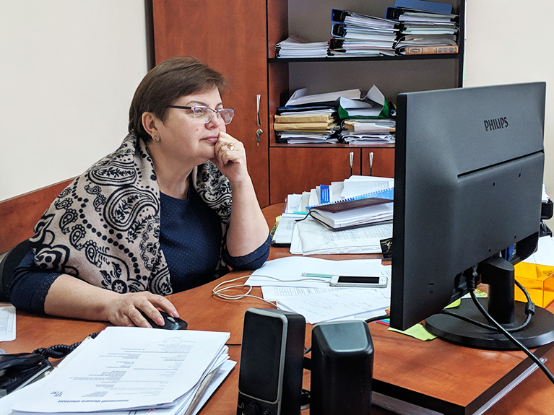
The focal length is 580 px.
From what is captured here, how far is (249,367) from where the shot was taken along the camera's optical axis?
0.81 m

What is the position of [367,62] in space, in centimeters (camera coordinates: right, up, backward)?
(52, 83, -328)

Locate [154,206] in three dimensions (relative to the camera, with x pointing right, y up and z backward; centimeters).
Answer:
(-33, 0, -156)

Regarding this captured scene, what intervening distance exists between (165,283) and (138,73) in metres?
1.82

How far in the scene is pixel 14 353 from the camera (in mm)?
1120

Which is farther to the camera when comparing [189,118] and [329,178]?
[329,178]

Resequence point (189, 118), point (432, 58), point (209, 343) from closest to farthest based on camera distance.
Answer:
1. point (209, 343)
2. point (189, 118)
3. point (432, 58)

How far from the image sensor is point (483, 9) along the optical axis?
3086 millimetres

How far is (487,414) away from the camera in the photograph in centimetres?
90

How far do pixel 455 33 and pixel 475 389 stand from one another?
2.36 m

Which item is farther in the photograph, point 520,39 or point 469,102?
point 520,39

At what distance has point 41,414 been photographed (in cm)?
83

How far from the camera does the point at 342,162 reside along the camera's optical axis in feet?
9.89

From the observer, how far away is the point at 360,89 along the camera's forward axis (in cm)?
333

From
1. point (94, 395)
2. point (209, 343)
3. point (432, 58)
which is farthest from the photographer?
point (432, 58)

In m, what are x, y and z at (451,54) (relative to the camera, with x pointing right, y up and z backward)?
(0.87, 0.76, -2.86)

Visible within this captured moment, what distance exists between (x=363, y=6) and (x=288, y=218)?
169 centimetres

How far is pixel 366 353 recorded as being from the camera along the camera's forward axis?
741 mm

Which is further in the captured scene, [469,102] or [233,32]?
[233,32]

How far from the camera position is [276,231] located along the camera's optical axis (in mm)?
1923

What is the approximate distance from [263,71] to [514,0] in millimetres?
1370

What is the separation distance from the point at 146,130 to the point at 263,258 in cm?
52

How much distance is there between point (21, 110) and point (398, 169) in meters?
1.76
